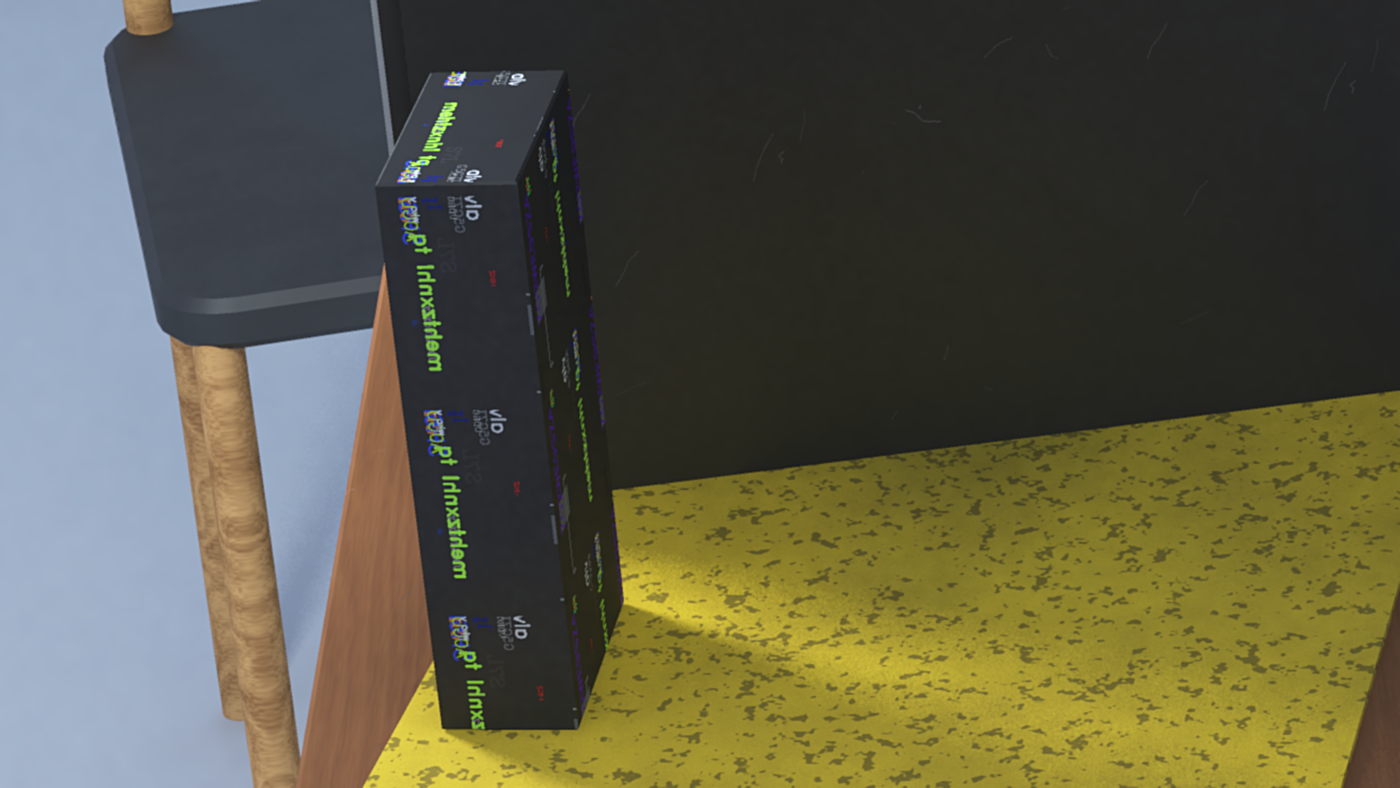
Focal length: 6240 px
I'd like the distance from the camera to the box at (501, 398).
A. 3.0 feet
B. 0.7 feet
C. 1.5 feet
D. 6.0 feet

D

How far from the camera would you say pixel (1041, 417) is?
A. 13.4 feet
B. 27.3 feet
C. 6.6 feet

C

what's the real distance pixel (385, 306) to the box at (501, 398)
A. 1.1 feet
B. 1.6 feet

A

Compared with pixel (385, 306), is pixel (1175, 671) closer to the camera?
A. Yes
B. No

A

